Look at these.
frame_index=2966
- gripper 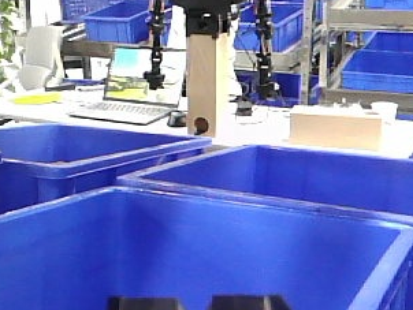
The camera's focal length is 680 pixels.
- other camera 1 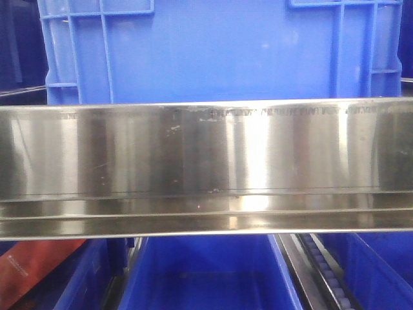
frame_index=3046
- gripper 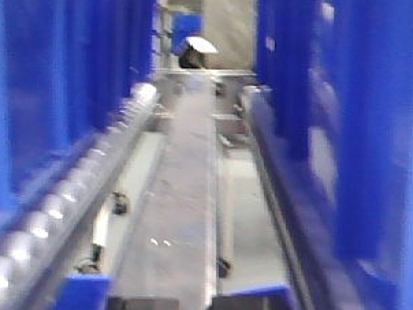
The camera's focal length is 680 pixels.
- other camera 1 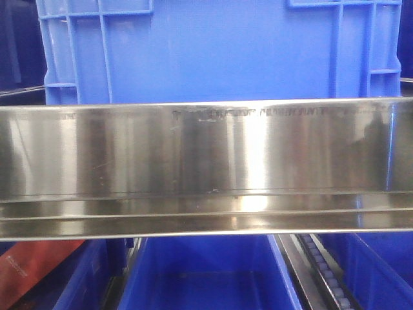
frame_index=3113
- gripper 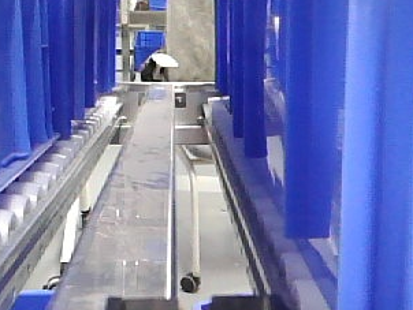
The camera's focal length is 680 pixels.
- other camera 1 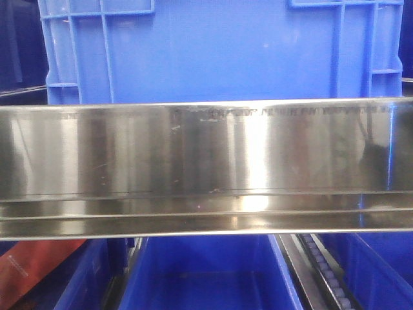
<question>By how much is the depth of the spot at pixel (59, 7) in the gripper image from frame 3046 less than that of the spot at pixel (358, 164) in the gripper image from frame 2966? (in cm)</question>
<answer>55.0</answer>
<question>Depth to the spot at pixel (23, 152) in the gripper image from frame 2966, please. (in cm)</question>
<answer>114.4</answer>
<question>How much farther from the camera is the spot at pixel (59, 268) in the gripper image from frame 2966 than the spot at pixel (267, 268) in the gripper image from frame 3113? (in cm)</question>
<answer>24.6</answer>
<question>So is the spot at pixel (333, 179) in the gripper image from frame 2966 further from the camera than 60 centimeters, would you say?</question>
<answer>yes</answer>
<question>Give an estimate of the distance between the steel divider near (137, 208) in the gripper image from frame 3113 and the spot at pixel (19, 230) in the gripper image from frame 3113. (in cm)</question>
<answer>8.8</answer>
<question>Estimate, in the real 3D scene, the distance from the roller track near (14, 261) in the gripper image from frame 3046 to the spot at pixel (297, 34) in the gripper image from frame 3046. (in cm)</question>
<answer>26.7</answer>
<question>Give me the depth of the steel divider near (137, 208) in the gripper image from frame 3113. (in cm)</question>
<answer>37.9</answer>
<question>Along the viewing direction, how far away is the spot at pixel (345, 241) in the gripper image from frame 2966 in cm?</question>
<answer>60.3</answer>
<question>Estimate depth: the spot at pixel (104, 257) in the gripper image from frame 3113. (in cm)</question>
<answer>32.6</answer>
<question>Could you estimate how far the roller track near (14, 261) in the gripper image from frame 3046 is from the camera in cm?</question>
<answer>34.5</answer>
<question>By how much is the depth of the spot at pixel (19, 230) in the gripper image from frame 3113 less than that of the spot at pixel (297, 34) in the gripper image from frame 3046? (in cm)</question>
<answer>8.0</answer>
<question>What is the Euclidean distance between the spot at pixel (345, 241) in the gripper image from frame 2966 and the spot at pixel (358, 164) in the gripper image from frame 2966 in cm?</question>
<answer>42.4</answer>
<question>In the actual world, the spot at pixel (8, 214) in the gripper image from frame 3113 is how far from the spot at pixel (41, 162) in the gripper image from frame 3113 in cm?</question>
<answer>14.4</answer>
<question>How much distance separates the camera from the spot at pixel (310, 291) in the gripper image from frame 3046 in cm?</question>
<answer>33.6</answer>
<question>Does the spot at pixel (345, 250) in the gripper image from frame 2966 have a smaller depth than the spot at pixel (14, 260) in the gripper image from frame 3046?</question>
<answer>no</answer>
